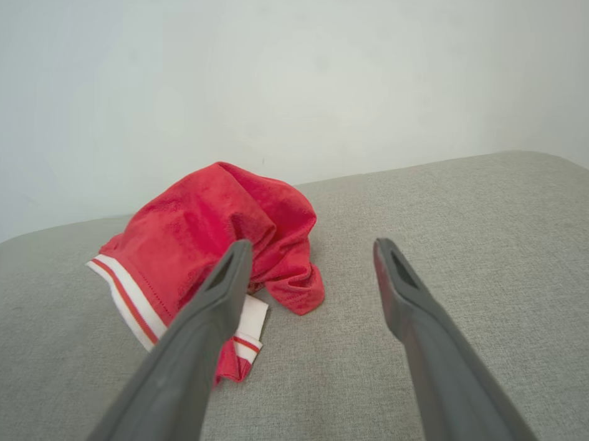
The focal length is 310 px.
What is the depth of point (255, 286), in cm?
28.1
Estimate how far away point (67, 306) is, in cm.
31.5
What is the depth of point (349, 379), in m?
0.21
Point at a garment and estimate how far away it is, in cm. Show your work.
Position in the image: (224, 206)
Edge pixels: (100, 274), (311, 227)
Size in the image = sqrt((311 - 100)^2 + (274 - 227)^2) = 216 px
Real size ≈ 15.6 cm
Distance = focal length * real size / size in the image = 310 * 15.6 / 216 = 22.4 cm
